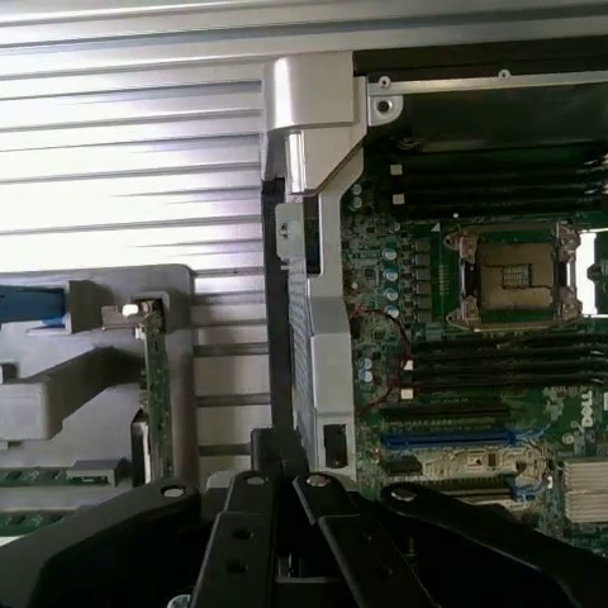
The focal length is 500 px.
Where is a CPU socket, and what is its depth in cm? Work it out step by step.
Location: (518, 266)
Opposite edges: (460, 278), (574, 274)
Size in the image = sqrt((574 - 460)^2 + (278 - 274)^2) = 114 px
Actual size: about 7.8 cm
Distance from the camera = focal length * actual size / size in the image = 500 * 7.8 / 114 = 34.2 cm
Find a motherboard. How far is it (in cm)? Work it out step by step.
Location: (493, 262)
Opposite edges: (492, 150), (492, 503)
Size in the image = 503 - 150 = 353 px
Actual size: about 25.6 cm
Distance from the camera = focal length * actual size / size in the image = 500 * 25.6 / 353 = 36.3 cm
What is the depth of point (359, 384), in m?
0.366
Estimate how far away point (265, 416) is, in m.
0.389
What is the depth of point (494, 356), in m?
0.357
